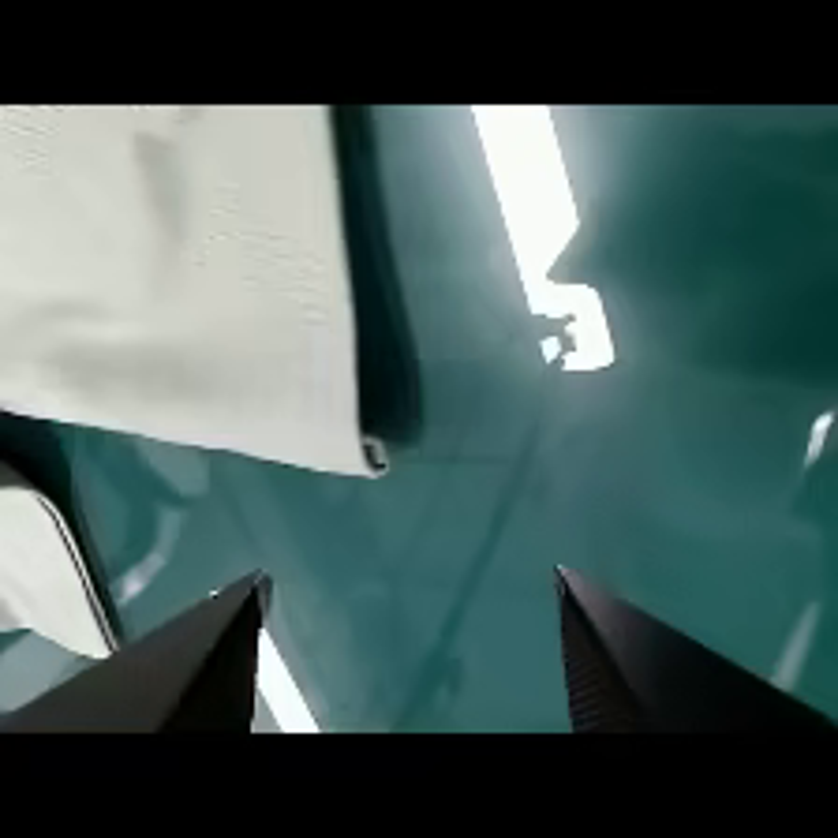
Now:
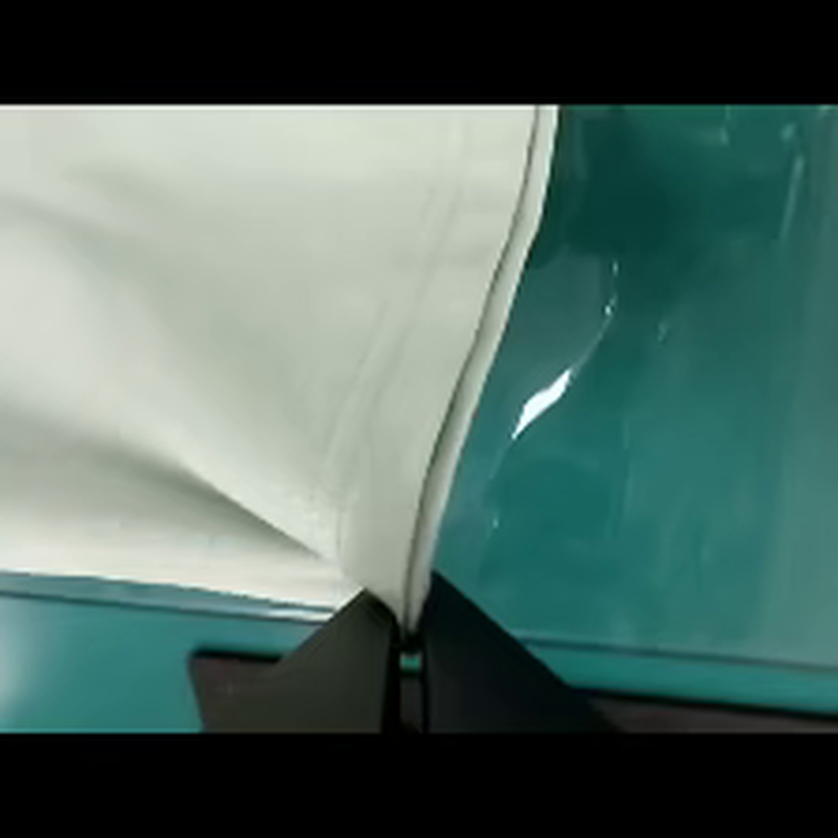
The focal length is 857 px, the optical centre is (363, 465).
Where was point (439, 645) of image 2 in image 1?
on the gripper
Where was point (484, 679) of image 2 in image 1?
on the gripper
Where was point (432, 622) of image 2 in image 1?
on the gripper
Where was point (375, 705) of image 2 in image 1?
on the gripper
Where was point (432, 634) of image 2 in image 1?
on the gripper
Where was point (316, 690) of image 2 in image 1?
on the gripper
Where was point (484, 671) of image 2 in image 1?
on the gripper
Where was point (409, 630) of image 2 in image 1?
on the gripper
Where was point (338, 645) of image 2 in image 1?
on the gripper
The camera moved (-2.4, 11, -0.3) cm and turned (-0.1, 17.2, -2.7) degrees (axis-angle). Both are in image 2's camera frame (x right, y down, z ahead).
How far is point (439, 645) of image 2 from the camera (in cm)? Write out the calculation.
Same point in image 1: it moves with the camera, so can't triangulate
Depth ≈ 13.0 cm
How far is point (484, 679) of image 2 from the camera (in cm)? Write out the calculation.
Same point in image 1: it moves with the camera, so can't triangulate
Depth ≈ 11.6 cm
